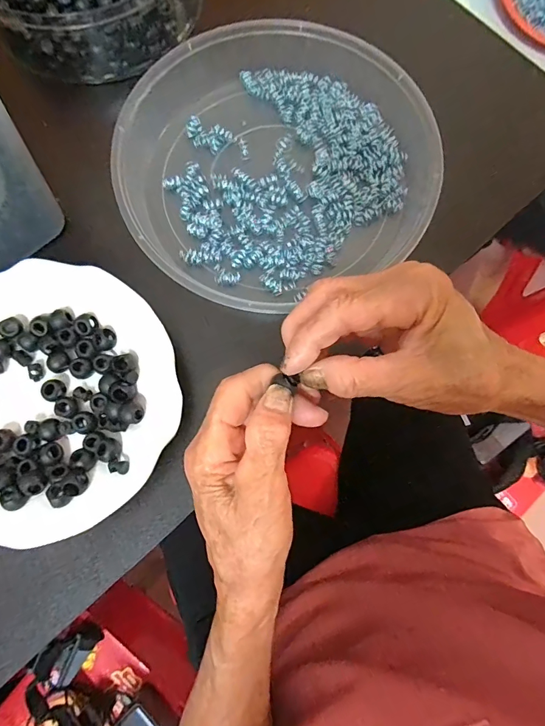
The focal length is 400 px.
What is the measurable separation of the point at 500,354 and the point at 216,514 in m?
0.165

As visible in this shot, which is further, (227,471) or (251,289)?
(251,289)

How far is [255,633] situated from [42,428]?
7.33 inches

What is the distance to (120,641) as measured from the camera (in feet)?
2.020

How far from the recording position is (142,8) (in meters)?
0.315

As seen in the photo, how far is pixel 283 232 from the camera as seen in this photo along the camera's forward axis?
0.309 meters

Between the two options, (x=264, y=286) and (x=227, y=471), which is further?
(x=264, y=286)

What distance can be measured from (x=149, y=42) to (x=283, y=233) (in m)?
0.195

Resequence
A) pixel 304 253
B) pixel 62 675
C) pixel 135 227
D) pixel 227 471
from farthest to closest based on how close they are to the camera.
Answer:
pixel 62 675 → pixel 304 253 → pixel 135 227 → pixel 227 471

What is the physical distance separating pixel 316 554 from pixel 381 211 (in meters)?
0.360

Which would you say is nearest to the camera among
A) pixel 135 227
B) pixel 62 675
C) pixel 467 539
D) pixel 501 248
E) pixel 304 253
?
pixel 135 227

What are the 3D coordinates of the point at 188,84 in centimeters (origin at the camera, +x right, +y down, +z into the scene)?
(-7.4, -24.8, 36.0)

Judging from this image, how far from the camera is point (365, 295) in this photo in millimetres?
195

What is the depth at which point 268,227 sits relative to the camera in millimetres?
310

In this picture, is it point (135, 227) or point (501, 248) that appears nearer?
point (135, 227)

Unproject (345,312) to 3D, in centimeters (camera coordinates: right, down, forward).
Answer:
(3.5, -2.4, 19.6)

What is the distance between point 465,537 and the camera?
16.25 inches

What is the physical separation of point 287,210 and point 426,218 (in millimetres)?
102

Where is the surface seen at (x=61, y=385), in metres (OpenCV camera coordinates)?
(-0.146, 0.016, 0.279)

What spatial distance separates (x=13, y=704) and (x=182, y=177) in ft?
2.583

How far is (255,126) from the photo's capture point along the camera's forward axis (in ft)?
1.099

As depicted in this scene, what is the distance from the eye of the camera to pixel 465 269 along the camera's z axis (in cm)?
114.6

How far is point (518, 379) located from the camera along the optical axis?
0.670ft
